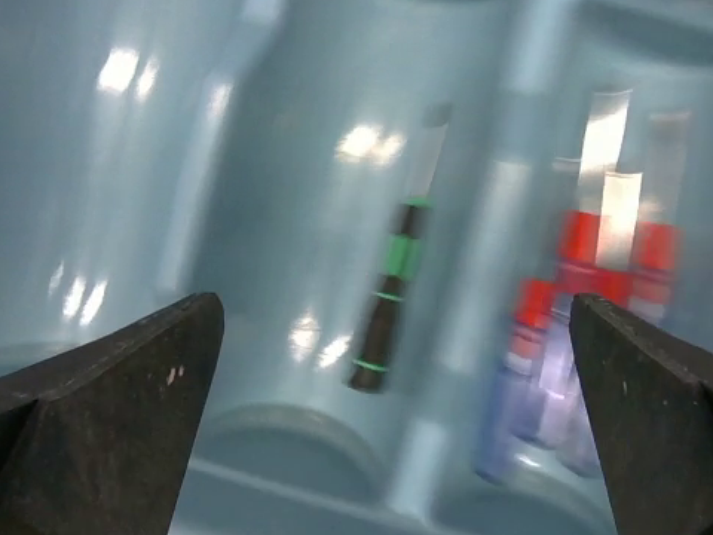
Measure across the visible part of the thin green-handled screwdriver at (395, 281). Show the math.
Actual span ≈ 15.2 cm
Endpoints: (363, 391), (447, 105)
Span in pixels = √((447 − 363)² + (391 − 105)²) = 298 px
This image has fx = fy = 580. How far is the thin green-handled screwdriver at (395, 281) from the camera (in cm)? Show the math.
Distance from the camera = focal length × actual span / span in pixels = 580 × 15.2 / 298 = 29.6 cm
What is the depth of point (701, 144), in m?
0.286
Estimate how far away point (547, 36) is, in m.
0.257
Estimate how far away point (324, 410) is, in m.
0.305
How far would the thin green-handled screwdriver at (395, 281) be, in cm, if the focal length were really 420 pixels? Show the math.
Distance from the camera = focal length × actual span / span in pixels = 420 × 15.2 / 298 = 21.4 cm
